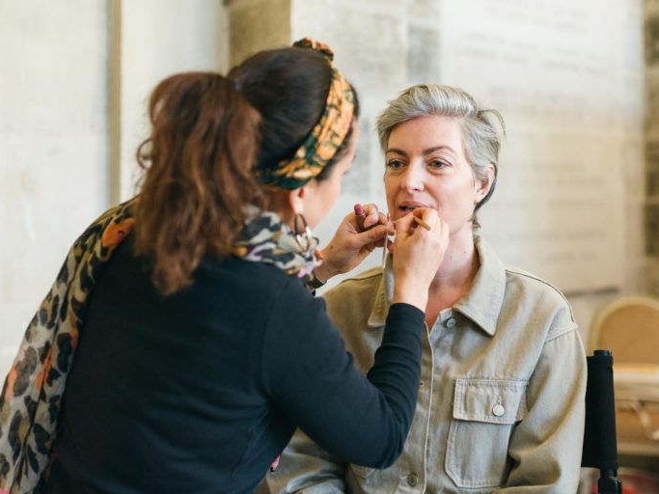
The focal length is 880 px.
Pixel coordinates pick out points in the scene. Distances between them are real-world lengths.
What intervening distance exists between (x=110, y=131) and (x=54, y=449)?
1390 mm

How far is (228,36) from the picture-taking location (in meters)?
2.91

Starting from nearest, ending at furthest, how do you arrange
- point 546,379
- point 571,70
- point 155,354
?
1. point 155,354
2. point 546,379
3. point 571,70

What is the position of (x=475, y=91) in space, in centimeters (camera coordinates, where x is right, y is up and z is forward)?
(58, 62, 349)

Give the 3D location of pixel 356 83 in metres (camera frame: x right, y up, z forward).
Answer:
(0.09, 0.52, 2.80)

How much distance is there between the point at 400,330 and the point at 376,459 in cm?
20

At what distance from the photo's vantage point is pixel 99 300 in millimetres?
1299

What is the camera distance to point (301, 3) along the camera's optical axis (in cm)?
269

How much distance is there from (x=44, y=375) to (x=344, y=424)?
0.50 metres

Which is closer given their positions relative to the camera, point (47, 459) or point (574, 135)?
point (47, 459)

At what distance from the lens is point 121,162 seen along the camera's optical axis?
8.44ft

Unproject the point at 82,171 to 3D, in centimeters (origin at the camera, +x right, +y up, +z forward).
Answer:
(-72, 22, 254)

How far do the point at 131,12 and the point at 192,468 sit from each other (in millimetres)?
1741

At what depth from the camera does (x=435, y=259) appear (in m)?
1.50

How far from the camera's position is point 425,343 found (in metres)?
1.71

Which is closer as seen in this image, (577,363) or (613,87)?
(577,363)

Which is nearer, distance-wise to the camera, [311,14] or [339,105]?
[339,105]

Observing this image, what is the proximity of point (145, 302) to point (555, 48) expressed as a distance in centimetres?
304

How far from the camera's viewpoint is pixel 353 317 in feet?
5.97

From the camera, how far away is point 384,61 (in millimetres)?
2890

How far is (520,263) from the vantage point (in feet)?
12.3

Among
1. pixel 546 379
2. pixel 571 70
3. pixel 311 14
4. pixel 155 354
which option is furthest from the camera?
pixel 571 70

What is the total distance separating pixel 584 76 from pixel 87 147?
94.1 inches
